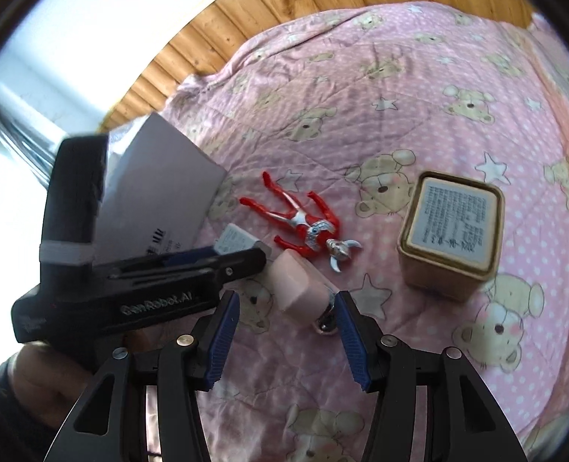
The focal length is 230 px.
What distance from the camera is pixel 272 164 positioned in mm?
220

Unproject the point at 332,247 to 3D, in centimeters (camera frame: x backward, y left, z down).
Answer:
(-14.2, -3.0, 1.0)

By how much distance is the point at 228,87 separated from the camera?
0.381 meters

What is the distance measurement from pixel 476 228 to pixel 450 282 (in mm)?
27

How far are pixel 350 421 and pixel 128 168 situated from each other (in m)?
0.249

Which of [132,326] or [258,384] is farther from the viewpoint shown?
[258,384]

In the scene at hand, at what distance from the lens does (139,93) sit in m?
0.560

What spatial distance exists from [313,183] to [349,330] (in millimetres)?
126

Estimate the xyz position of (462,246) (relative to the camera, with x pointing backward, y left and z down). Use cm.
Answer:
(-7.0, -7.0, 0.6)

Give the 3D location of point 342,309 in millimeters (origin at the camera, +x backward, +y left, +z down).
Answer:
(-100, -27, 37)

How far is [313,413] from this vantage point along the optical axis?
0.342 ft

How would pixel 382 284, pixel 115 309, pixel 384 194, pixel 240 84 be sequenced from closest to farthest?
pixel 115 309, pixel 382 284, pixel 384 194, pixel 240 84

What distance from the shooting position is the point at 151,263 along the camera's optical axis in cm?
15.4

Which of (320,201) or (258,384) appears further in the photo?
(320,201)

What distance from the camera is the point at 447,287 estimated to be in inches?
3.42

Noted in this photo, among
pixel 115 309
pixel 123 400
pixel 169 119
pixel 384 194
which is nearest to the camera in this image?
pixel 123 400

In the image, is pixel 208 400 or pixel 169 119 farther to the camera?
pixel 169 119

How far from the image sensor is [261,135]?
256mm

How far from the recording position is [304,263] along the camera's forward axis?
0.449 feet

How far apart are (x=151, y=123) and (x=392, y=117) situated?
8.73 inches

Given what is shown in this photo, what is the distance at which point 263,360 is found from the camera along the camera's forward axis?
0.136m

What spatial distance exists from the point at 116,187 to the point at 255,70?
0.352 m

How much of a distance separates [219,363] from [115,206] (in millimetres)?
164
